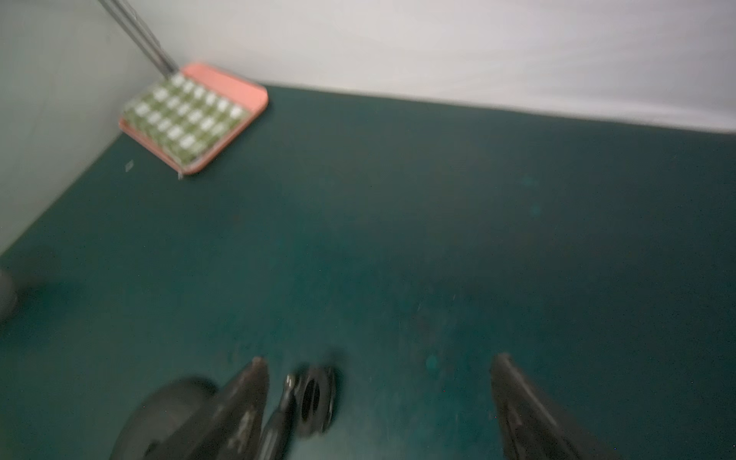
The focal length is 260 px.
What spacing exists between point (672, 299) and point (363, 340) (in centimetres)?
34.1

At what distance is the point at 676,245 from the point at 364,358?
1.265 feet

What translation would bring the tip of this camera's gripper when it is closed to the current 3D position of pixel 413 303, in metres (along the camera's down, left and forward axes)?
(0.037, -0.048, 0.218)

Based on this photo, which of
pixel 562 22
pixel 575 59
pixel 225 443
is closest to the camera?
pixel 225 443

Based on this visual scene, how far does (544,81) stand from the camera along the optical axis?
38.4 cm

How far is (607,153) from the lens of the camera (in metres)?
0.376

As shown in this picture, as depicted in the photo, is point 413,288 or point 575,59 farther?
point 575,59

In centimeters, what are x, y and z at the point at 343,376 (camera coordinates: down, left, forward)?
(15.6, 3.3, 28.7)

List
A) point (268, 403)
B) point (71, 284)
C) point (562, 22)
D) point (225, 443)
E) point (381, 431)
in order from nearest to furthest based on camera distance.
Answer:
point (225, 443)
point (381, 431)
point (268, 403)
point (562, 22)
point (71, 284)

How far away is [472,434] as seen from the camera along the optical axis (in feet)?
0.811

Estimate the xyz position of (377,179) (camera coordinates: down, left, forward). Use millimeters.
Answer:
(-69, -7, 411)

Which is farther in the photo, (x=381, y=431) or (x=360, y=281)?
(x=360, y=281)

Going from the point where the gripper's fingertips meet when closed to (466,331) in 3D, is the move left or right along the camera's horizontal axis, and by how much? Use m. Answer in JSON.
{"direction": "right", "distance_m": 0.105}

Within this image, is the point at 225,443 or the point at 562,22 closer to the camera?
the point at 225,443

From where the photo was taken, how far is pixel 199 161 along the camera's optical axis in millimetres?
480

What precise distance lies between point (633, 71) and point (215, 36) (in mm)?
724

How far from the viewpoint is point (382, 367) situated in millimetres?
285

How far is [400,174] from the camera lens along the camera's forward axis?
40.8cm

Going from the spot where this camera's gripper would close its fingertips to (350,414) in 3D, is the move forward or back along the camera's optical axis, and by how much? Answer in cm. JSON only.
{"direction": "forward", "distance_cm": 17.4}

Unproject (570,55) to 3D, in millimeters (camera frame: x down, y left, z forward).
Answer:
(-217, -268, 350)

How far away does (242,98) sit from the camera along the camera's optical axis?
0.543m

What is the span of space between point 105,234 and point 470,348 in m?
0.601

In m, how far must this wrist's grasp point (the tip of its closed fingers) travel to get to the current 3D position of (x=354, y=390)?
0.217

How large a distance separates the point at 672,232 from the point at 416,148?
0.339m

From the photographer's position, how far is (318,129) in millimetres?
487

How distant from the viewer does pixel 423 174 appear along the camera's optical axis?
15.83 inches

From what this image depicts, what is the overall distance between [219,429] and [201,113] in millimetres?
623
